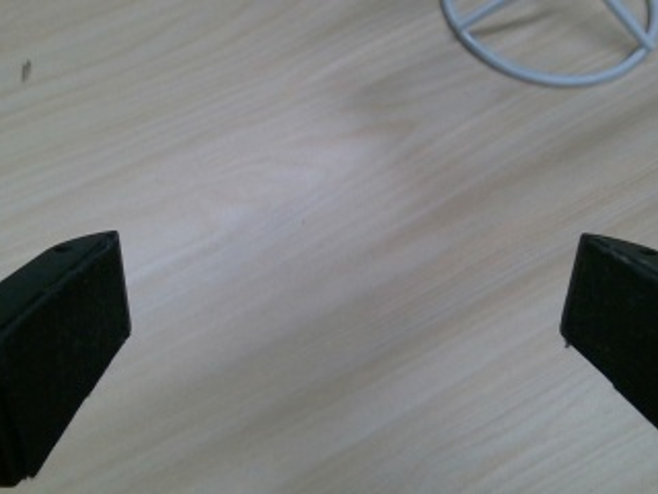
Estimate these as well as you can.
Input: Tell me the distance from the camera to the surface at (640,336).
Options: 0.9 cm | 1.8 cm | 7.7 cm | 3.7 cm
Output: 7.7 cm
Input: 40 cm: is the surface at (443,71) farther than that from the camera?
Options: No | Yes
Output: No
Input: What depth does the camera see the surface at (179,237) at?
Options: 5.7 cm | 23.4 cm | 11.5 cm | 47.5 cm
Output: 23.4 cm
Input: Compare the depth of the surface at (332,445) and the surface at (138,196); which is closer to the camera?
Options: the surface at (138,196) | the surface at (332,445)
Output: the surface at (332,445)
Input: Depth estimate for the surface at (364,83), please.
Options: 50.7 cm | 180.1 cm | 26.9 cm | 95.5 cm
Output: 26.9 cm
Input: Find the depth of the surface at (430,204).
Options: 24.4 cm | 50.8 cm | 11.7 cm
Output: 24.4 cm
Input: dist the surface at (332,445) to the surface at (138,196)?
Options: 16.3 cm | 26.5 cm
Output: 16.3 cm
